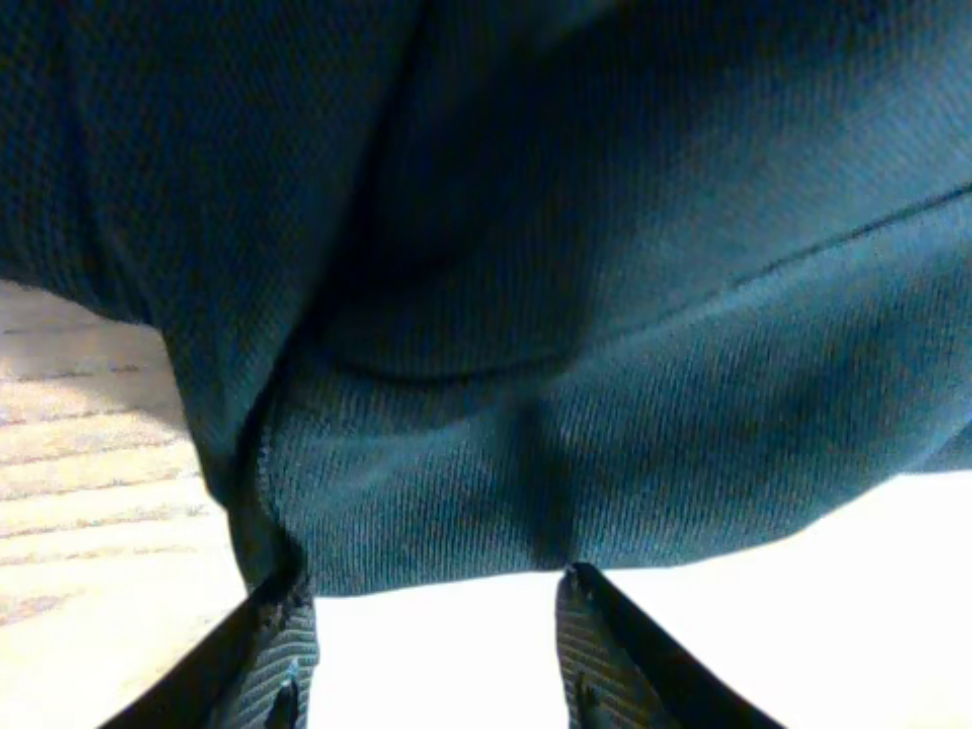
[request] Checking alignment with the black T-shirt @ (596, 272): does the arm go left or right? Answer in JSON.
[reply] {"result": "right"}
[request] What's the distance from my viewpoint to the black T-shirt @ (596, 272), in centimeters? Answer in JSON.
[reply] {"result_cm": 8.7}
[request] What's the vertical misalignment between the gripper heading and the black T-shirt @ (596, 272), seen in the wrist cam, in centimeters? Answer in JSON. Count up as positive.
[reply] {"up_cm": 4.5}
